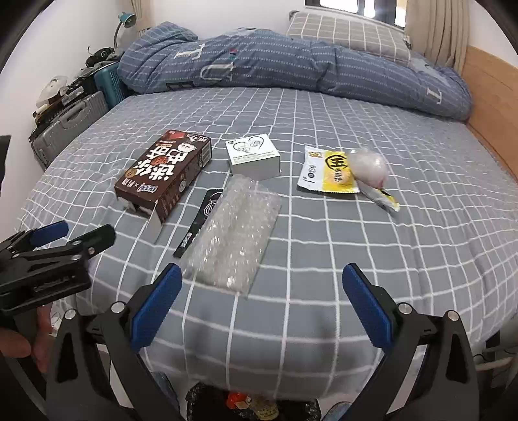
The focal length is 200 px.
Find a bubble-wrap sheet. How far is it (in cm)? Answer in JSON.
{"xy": [233, 240], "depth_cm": 19.5}
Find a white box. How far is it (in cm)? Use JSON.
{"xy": [254, 155], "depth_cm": 28.0}
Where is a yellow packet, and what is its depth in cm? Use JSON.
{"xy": [330, 170], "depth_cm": 30.6}
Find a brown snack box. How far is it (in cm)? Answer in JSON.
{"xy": [165, 175], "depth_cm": 24.5}
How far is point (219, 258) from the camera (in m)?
0.179
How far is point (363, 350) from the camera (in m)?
0.140
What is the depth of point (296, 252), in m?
0.219
